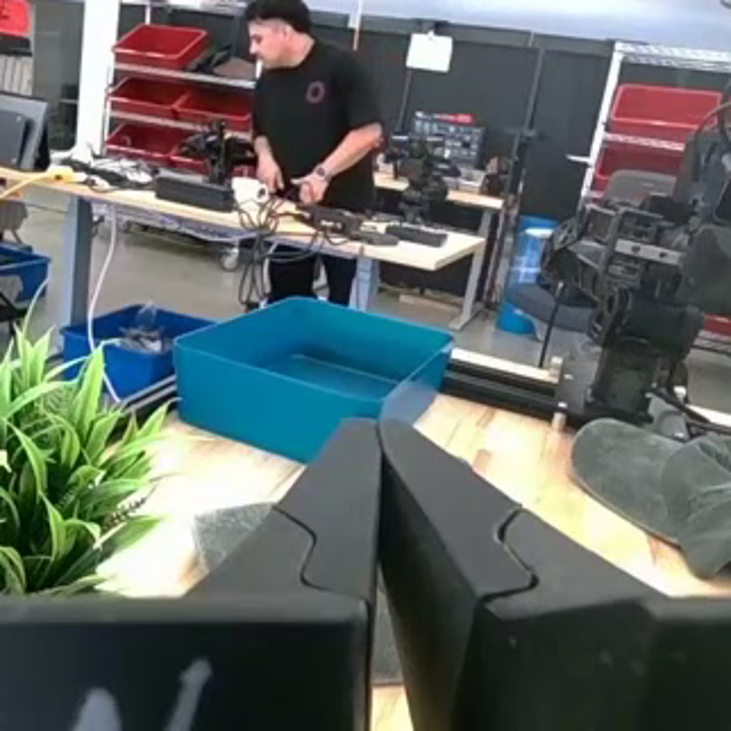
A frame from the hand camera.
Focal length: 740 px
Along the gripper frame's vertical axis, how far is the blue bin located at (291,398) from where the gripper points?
Move 0.183 metres down.

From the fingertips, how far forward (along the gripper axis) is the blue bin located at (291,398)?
The blue bin located at (291,398): 0.407 metres.

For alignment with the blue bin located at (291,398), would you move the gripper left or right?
Should be left.

